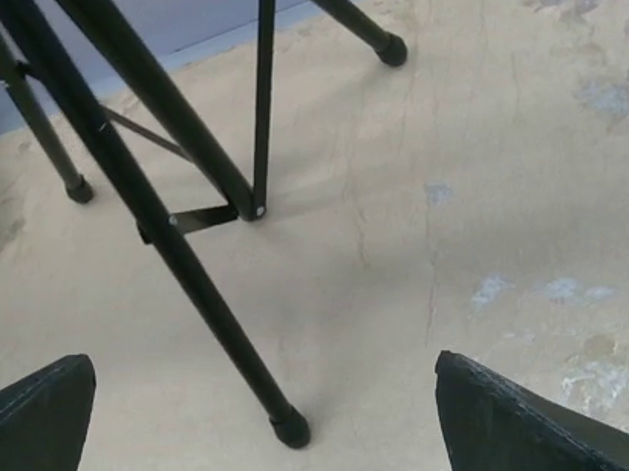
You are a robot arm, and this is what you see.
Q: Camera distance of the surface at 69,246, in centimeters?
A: 45 cm
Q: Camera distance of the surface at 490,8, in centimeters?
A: 43 cm
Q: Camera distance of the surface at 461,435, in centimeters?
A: 13 cm
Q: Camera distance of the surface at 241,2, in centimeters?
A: 50 cm
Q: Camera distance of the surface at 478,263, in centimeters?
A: 35 cm
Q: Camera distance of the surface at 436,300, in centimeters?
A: 35 cm
